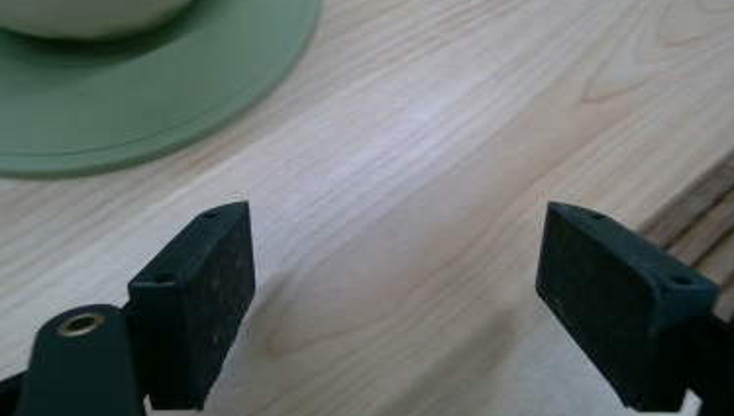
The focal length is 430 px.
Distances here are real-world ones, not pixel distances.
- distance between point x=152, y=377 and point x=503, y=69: 140 mm
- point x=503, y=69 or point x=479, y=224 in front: point x=479, y=224
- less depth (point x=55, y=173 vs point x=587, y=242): point x=587, y=242
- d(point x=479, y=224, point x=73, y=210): 116 mm
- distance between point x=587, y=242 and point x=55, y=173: 138 mm
